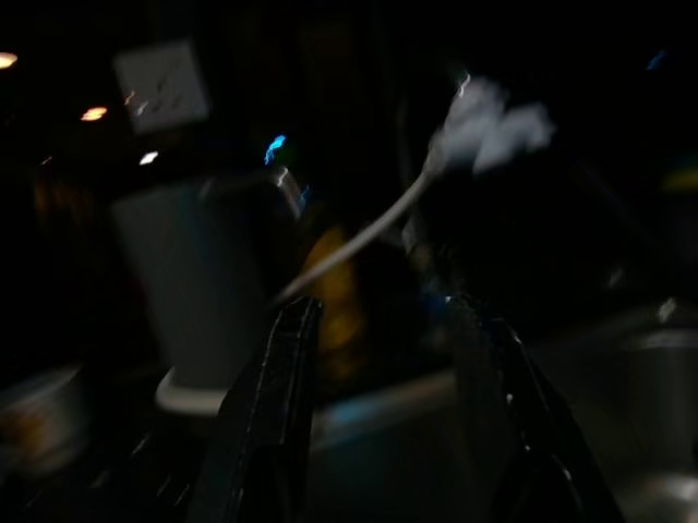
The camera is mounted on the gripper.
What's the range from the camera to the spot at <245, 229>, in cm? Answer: 43.4 centimeters.
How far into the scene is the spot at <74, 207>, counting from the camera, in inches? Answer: 20.2 inches.
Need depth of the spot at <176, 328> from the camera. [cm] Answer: 41.9 centimeters.
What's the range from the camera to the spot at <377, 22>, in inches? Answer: 19.5 inches.
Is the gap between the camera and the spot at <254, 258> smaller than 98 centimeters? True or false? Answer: True.
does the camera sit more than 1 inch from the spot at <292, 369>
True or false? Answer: True.
